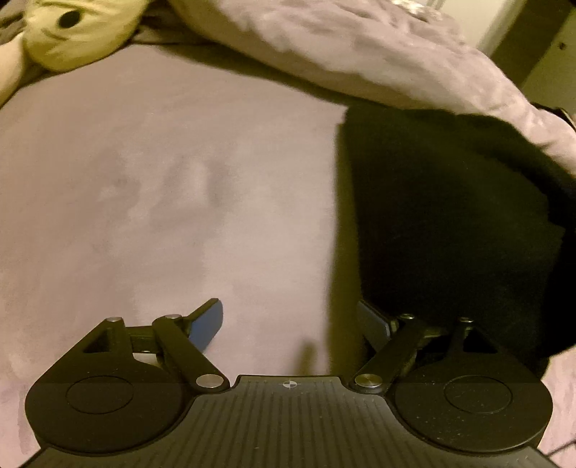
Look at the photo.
[INFO] pixel of the lilac bed sheet: (162, 201)
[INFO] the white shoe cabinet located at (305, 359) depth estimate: not visible
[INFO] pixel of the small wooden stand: not visible
